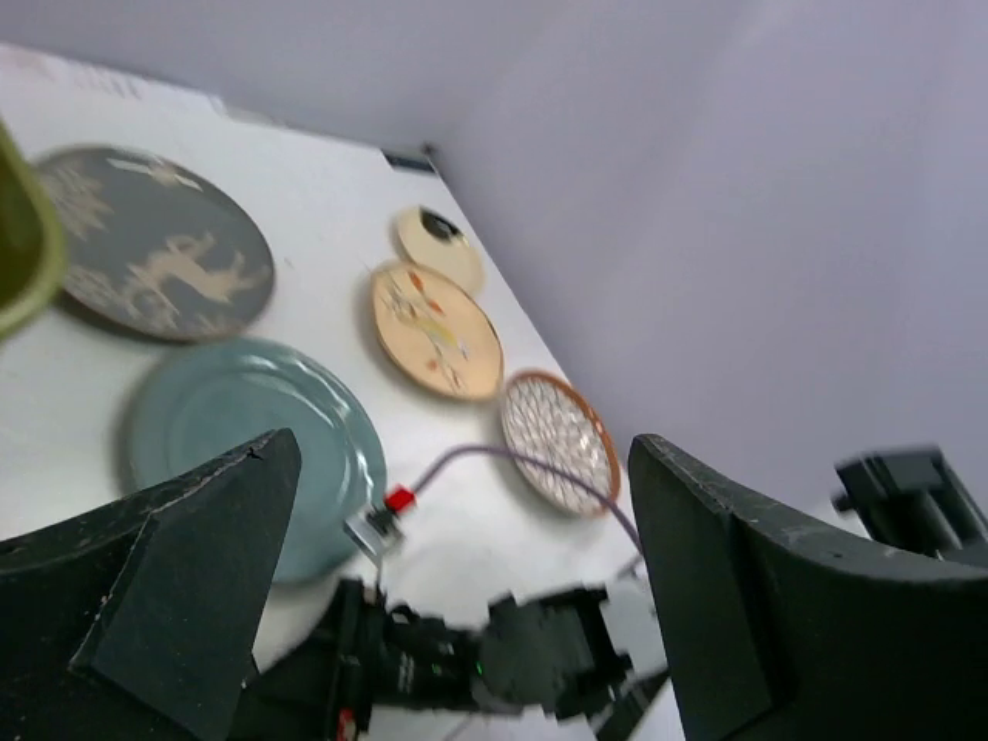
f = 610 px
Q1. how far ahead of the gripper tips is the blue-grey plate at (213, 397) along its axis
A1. 8.7 in more.

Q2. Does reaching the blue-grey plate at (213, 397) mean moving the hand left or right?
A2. Left, judging by the image.

